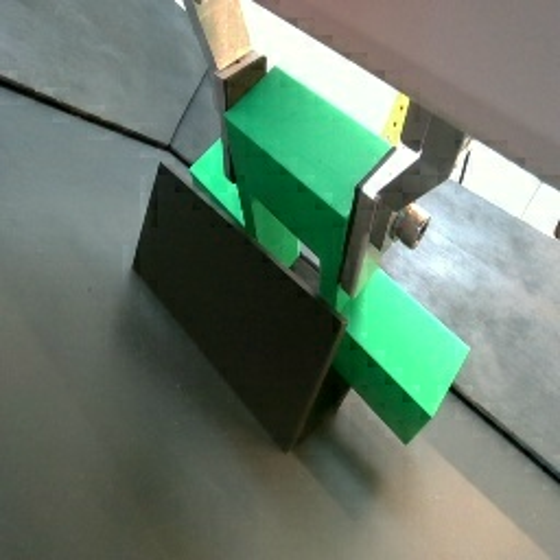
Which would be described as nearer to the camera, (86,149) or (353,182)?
(353,182)

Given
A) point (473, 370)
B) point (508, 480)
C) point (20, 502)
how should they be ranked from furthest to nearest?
point (473, 370) → point (508, 480) → point (20, 502)

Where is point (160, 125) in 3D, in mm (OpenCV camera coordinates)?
(-166, -173, 502)

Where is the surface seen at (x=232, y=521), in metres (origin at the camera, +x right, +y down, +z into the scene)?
(-0.012, 0.055, 0.105)

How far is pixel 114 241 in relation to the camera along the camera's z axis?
207mm

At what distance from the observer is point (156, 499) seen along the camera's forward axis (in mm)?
98

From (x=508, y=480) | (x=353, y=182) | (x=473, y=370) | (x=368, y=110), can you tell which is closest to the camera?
(x=353, y=182)

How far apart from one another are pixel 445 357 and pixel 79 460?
0.18m

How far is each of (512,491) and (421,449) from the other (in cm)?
7.6

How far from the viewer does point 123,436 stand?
108 millimetres

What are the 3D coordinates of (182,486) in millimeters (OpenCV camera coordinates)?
(-28, 47, 105)

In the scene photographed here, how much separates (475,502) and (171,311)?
18.3cm

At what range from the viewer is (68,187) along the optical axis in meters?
0.23

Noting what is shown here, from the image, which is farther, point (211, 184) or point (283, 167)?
point (211, 184)

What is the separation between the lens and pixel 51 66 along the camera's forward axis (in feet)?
1.23

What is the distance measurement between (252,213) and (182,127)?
0.42m

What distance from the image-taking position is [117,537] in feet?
0.28

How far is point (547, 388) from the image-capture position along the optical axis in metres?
0.30

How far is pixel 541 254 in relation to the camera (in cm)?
36.2

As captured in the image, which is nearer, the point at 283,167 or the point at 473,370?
the point at 283,167

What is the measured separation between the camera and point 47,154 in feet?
0.86

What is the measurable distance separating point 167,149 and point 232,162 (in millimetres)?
366

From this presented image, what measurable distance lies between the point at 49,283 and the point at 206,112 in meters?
0.45
